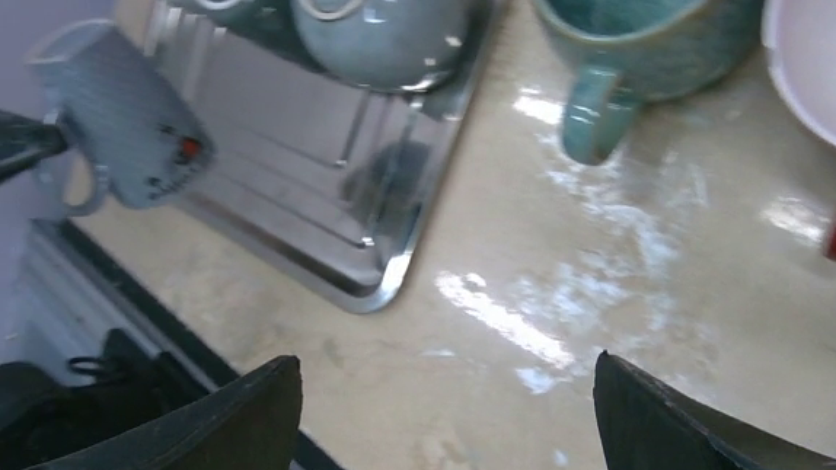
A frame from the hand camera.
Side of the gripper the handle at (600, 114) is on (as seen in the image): right
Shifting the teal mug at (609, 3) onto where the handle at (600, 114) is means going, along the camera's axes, 1 inch left, 3 inches down and 2 inches back.
